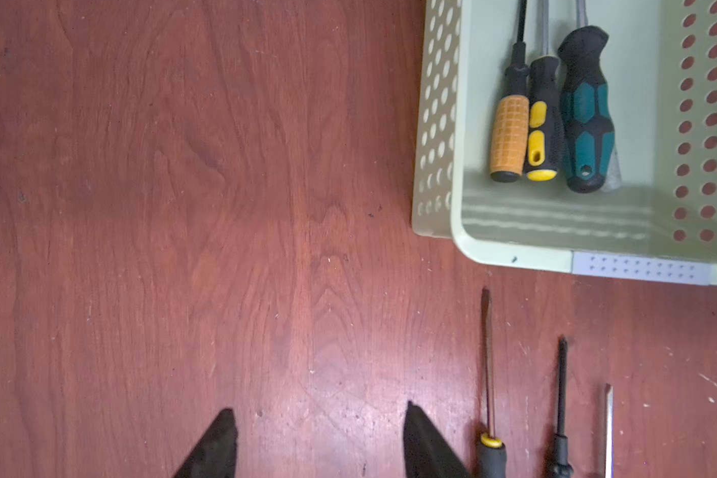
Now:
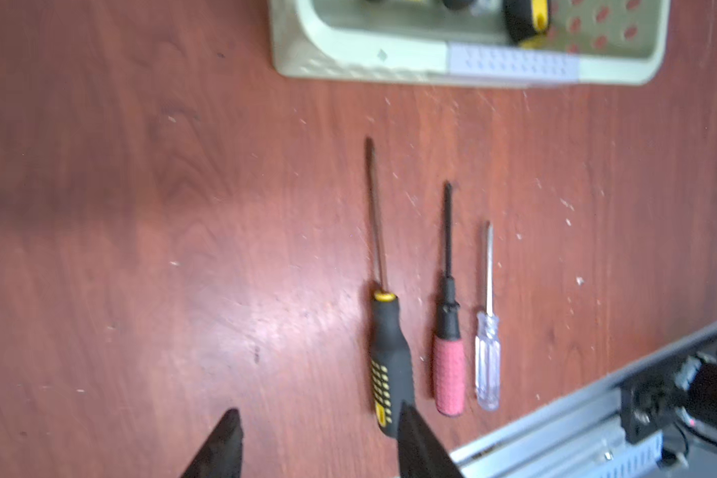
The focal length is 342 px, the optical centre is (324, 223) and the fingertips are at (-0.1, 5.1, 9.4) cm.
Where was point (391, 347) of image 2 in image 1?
out of view
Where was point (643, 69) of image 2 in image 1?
out of view
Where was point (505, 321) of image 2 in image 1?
out of view
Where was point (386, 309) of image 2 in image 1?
[492, 457]
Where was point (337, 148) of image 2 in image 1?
[456, 293]
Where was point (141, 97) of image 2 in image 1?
[311, 242]
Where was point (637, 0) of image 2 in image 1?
out of view
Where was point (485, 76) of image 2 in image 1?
[606, 275]
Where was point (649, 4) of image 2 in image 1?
out of view
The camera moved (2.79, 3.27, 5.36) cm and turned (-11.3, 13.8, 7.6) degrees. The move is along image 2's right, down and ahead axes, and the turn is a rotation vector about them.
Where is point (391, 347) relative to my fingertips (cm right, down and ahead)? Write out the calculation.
Same point in image 1: out of view, so can't triangulate
Depth ≈ 22.8 cm
Right of the camera ≈ 4.5 cm
Down from the camera ≈ 7.7 cm
From the fingertips = (right, down, depth) - fingertips = (4.5, 7.7, 22.8) - (-0.1, 5.1, 9.4) = (4.6, 2.6, 13.4) cm
Between the fingers? no
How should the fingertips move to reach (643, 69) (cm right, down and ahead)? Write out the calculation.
Same point in image 1: out of view, so can't triangulate
Depth ≈ 18.4 cm
Right of the camera ≈ 17.2 cm
Down from the camera ≈ -7.8 cm
From the fingertips = (right, down, depth) - fingertips = (17.2, -7.8, 18.4) - (-0.1, 5.1, 9.4) = (17.3, -12.9, 9.0) cm
Between the fingers? no
